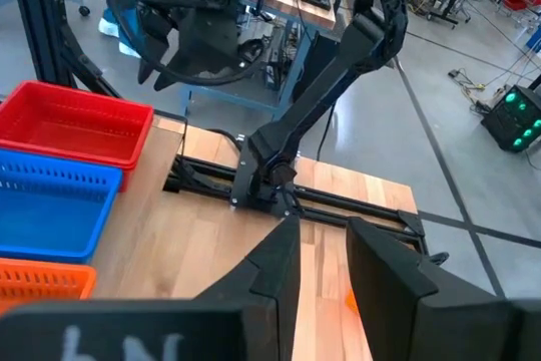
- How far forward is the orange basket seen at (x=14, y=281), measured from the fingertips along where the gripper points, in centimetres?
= 12.7
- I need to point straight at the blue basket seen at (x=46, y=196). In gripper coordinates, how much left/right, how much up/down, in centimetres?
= 29.5 to the left, then 9.0 down
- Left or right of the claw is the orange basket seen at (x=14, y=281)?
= left
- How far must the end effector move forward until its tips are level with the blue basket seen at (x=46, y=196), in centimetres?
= 23.5
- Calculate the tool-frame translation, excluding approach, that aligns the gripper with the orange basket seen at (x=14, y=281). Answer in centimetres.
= 25.2 to the left, then 12.2 down
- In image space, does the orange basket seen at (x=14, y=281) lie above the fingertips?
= no
